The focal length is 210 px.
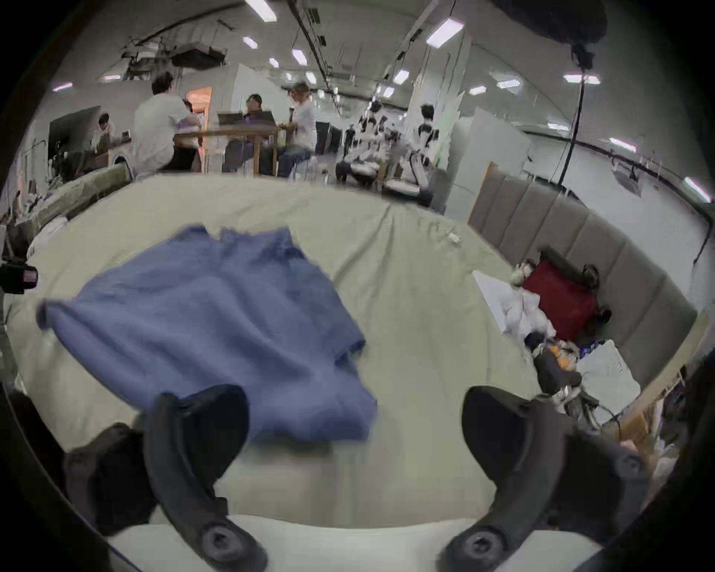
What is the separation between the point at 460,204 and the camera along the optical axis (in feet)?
8.875

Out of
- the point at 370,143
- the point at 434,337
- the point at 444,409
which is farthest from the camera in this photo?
the point at 370,143

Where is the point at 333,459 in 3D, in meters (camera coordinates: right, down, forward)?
(-0.024, 0.171, 0.163)

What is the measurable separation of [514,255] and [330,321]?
2.622ft

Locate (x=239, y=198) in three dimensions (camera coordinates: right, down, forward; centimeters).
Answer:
(-40.7, -30.2, 61.7)

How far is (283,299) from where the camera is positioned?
27.5cm

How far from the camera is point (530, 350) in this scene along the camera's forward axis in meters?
0.344

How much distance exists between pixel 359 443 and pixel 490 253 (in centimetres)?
83.4

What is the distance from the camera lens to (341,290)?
0.365 m

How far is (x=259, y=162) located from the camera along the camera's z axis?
194.0 centimetres

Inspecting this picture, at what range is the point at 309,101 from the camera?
5.302 ft

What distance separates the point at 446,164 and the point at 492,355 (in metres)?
3.440

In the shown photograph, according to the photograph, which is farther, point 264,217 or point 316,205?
point 316,205

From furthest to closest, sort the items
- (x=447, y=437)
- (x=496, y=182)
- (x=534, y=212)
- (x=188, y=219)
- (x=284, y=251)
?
(x=496, y=182) → (x=534, y=212) → (x=188, y=219) → (x=284, y=251) → (x=447, y=437)

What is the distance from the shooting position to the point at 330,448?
17.2cm

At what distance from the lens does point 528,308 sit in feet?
1.469

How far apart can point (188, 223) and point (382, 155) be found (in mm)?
3598

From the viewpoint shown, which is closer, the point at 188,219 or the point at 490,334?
the point at 490,334

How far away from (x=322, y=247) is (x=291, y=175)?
1838mm

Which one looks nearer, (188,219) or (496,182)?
(188,219)

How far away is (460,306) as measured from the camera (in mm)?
411

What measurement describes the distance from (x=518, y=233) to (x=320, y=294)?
817 mm

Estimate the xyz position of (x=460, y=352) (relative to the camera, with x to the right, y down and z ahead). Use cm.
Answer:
(16.8, 10.9, 31.0)
